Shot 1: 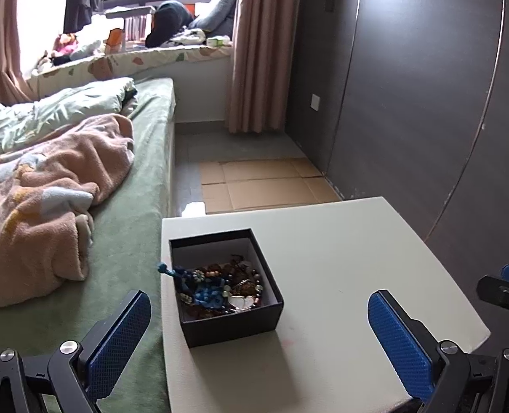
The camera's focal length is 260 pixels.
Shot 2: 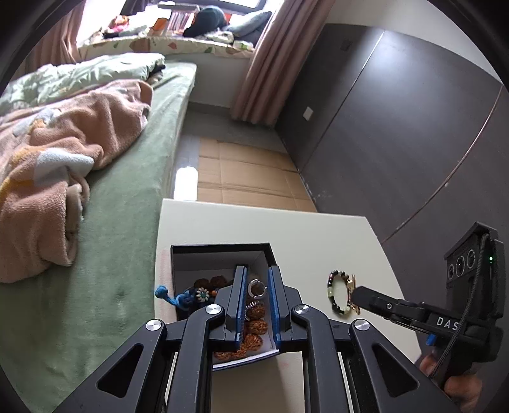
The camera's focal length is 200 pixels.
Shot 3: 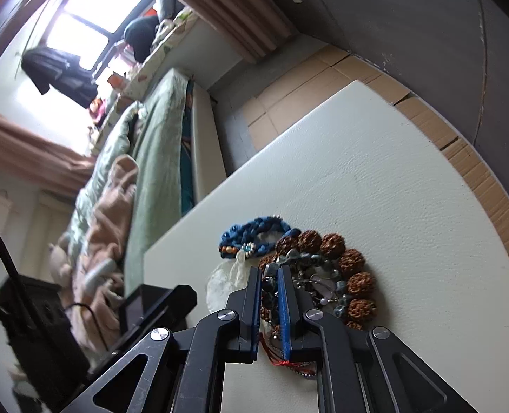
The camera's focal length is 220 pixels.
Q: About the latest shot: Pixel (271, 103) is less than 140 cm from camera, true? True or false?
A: True
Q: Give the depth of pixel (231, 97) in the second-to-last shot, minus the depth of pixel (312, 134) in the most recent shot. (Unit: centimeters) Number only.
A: 122.9
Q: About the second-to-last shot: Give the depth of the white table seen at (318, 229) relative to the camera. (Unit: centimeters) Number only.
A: 34.7
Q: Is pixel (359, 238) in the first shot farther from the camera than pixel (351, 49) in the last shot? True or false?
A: False
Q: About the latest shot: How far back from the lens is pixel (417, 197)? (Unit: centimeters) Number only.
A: 12.3
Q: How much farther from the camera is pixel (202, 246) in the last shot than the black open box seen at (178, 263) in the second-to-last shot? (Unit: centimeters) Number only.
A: 8.0
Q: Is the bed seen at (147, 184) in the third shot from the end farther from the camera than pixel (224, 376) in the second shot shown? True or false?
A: True
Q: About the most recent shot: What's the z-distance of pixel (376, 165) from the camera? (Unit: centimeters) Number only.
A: 15.3
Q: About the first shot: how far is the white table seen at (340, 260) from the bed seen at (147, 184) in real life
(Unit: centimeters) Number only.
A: 39.9
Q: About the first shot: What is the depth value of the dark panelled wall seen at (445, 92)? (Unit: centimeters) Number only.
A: 59.9
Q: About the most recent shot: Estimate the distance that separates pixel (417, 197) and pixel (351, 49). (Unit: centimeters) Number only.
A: 107.4
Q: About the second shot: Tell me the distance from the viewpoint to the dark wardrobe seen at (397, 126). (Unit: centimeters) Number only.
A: 61.8
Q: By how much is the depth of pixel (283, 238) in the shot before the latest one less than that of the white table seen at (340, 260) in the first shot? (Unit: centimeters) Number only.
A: 6.6
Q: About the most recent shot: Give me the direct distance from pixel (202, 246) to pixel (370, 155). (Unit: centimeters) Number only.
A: 21.5
